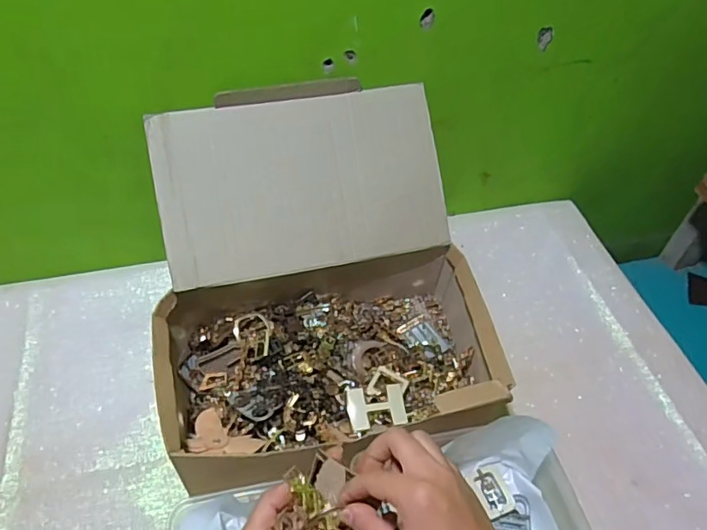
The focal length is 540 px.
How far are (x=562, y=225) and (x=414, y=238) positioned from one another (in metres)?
0.298

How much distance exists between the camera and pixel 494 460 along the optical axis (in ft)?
1.889

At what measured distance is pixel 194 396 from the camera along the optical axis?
1.951 ft

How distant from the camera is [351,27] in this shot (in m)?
0.578

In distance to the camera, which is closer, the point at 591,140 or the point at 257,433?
the point at 257,433

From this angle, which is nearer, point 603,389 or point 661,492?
point 661,492

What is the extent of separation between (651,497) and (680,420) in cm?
10.0

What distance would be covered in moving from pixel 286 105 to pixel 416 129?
0.494 ft

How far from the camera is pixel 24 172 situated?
1.993 feet

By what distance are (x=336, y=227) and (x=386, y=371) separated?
0.556 feet

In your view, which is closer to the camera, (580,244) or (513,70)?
(513,70)

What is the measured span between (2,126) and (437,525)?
0.564 m

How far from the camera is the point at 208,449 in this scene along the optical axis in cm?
52.8

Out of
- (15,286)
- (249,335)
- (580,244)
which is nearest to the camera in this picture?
(249,335)

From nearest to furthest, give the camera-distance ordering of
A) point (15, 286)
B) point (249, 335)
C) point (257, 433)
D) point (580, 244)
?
point (257, 433) → point (249, 335) → point (15, 286) → point (580, 244)

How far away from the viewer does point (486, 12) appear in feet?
2.042

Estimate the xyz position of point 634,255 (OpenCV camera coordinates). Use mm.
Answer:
(555, -20, 1071)

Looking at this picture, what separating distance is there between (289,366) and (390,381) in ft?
0.366

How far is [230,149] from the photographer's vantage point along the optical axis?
0.602m

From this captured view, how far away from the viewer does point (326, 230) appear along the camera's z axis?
2.012ft

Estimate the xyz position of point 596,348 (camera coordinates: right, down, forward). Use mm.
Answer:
(304, 104, 677)

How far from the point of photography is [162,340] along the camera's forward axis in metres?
0.539

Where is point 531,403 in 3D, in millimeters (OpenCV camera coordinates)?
(211, 165, 643)
